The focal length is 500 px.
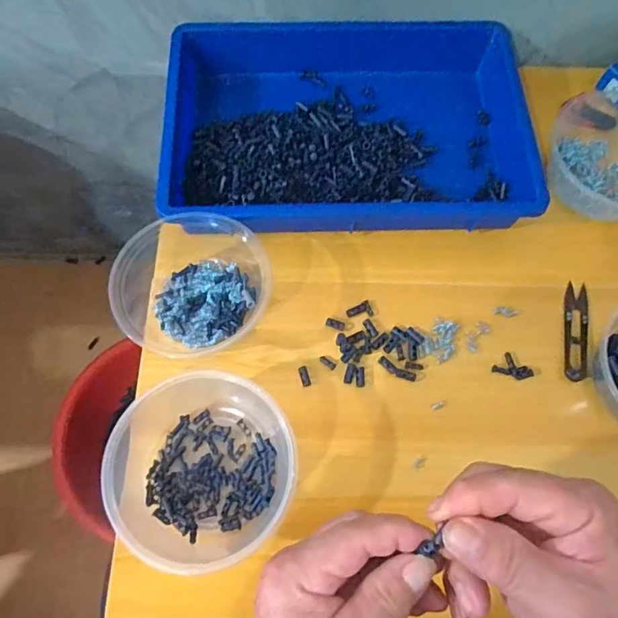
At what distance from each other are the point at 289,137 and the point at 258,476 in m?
0.347

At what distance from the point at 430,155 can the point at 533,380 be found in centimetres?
26.0

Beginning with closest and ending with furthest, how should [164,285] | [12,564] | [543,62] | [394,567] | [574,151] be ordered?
[394,567] < [164,285] < [574,151] < [543,62] < [12,564]

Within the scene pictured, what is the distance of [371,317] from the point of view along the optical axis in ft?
1.579

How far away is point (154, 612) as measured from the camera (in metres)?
0.402

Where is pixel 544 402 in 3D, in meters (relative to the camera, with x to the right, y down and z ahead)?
(0.216, 0.086, 0.459)

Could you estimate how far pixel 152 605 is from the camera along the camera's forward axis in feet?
1.322

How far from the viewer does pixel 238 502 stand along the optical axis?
16.36 inches

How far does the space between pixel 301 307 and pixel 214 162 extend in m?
0.178

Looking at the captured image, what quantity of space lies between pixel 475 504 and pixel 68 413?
0.745 meters

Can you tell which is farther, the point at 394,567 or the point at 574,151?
the point at 574,151

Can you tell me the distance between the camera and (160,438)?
43.5 cm

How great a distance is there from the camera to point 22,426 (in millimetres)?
930

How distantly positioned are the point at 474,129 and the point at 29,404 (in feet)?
2.919

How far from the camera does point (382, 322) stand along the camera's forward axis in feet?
1.573

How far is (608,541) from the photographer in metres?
0.219

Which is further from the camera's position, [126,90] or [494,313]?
[126,90]

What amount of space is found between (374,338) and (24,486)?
0.756 metres

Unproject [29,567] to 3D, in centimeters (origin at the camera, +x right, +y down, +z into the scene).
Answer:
(-48.2, 44.6, 86.4)

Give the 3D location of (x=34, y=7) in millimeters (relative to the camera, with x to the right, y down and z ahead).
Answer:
(-303, -332, 552)

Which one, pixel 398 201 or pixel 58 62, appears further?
pixel 58 62

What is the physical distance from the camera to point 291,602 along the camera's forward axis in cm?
22.9

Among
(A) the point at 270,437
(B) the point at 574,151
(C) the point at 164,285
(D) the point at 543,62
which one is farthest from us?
(D) the point at 543,62
